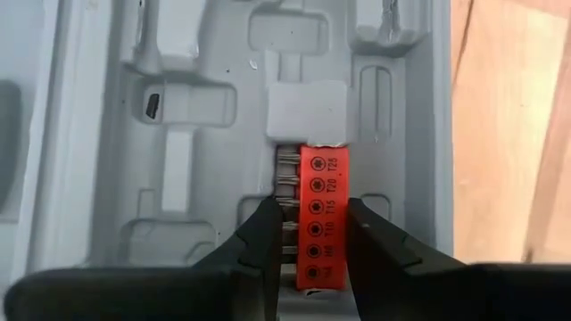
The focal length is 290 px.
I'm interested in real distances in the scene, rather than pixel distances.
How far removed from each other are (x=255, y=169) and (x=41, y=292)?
0.235ft

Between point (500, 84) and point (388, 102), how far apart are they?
51 millimetres

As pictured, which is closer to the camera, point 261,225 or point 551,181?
point 261,225

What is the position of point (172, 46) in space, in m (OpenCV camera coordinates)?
(-0.040, -0.041, 0.100)

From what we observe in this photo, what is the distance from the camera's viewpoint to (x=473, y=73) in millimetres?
117

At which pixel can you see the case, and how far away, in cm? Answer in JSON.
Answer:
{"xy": [179, 107], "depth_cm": 10.6}

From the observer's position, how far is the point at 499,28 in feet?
0.390

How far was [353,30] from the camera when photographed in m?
0.103

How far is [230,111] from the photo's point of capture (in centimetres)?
10.7

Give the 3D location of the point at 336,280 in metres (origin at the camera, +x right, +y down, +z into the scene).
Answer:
(0.015, 0.036, 0.089)

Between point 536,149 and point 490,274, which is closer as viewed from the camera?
point 490,274

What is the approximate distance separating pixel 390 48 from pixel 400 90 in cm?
1.6

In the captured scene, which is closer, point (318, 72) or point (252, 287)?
point (252, 287)

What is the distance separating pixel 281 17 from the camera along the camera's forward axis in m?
0.108

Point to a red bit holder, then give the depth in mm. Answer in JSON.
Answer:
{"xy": [321, 224], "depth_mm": 91}

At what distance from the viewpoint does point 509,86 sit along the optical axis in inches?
4.62

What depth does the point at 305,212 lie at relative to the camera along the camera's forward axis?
91 millimetres

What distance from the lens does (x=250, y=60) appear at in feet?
0.354
